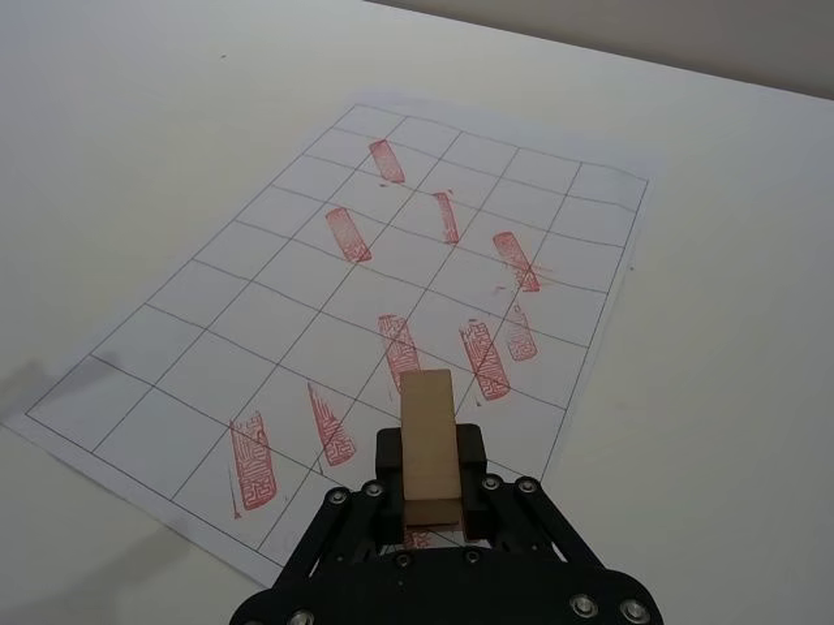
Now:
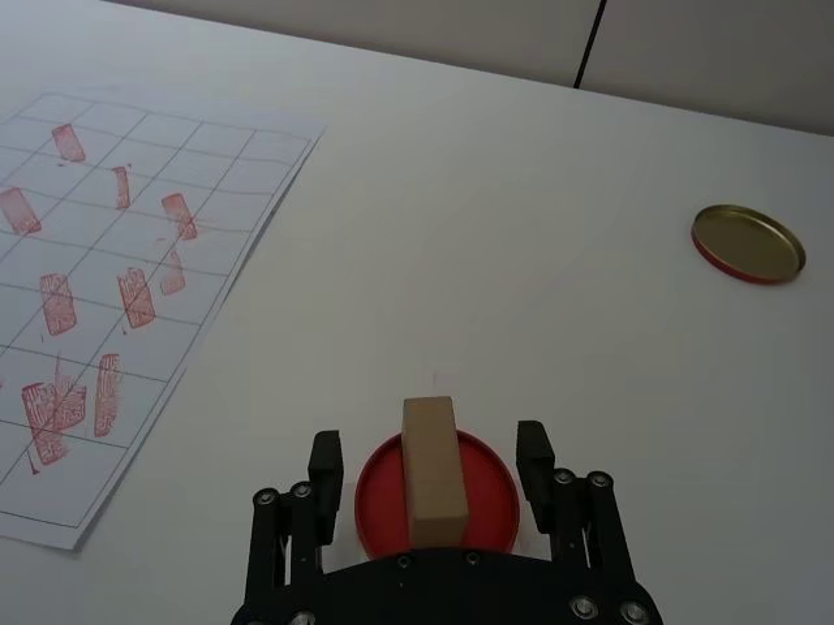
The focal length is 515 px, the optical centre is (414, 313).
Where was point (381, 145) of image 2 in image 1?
[737, 195]
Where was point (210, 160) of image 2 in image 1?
[538, 195]
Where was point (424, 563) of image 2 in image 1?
on the gripper
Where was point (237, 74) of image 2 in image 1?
[548, 94]
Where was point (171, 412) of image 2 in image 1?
hidden
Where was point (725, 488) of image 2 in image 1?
out of view
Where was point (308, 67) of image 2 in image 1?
[626, 89]
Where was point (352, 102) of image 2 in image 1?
[689, 136]
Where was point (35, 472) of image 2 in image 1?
hidden
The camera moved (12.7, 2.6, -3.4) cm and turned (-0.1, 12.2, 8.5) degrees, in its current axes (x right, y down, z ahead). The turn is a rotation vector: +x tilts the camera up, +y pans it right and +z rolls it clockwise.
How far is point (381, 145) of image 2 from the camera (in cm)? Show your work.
Match in image 1: (737, 195)
Lens distortion: small
Corrected for the turn = (737, 195) rotated by (0.1, -12.2, -8.5) degrees = (583, 171)
Parallax in x = 583 − 381 = 202 px
Pixels from centre = 583 − 414 = 169 px
Depth = (focal length × move right − pixels from centre × move ahead) / parallax = (515 × 12.7 − 169 × (-3.4)) / 202 = (6540.5 − (-574.6)) / 202 = 7115.1 / 202 = 35.2 cm
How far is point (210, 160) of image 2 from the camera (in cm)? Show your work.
Match in image 1: (538, 195)
Lens distortion: small
Corrected for the turn = (538, 195) rotated by (0.1, -12.2, -8.5) degrees = (408, 188)
Parallax in x = 408 − 210 = 198 px
Pixels from centre = 408 − 414 = -6 px
Depth = (focal length × move right − pixels from centre × move ahead) / parallax = (515 × 12.7 − (-6) × (-3.4)) / 198 = (6540.5 − 20.4) / 198 = 6520.1 / 198 = 32.9 cm
